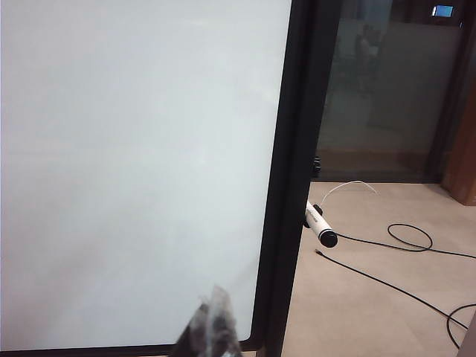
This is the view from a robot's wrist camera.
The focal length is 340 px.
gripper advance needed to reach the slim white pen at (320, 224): 7.0 inches
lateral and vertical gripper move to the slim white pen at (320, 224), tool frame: Right 3.0 inches, down 4.5 inches
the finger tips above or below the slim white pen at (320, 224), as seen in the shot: Below
